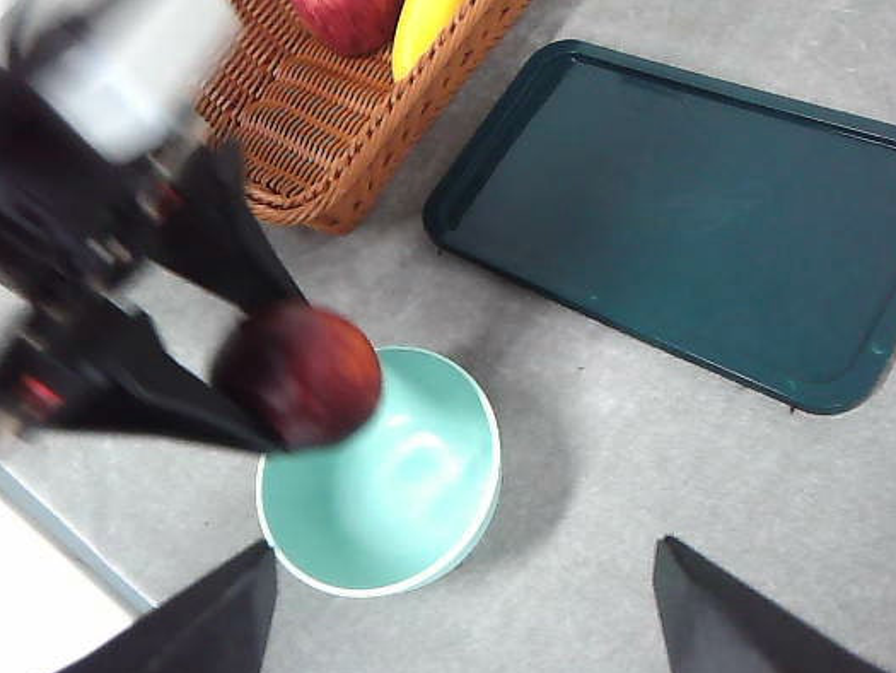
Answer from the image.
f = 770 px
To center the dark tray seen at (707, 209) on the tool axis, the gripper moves 13 cm right and 1 cm up.
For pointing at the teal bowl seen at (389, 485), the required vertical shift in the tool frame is down.
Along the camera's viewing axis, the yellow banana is 47 cm out.
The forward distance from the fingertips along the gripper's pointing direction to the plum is 14 cm.
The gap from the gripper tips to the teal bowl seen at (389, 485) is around 29 cm.
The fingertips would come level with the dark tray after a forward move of 32 cm.
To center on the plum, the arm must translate left.
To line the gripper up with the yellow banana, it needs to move 2 cm left.
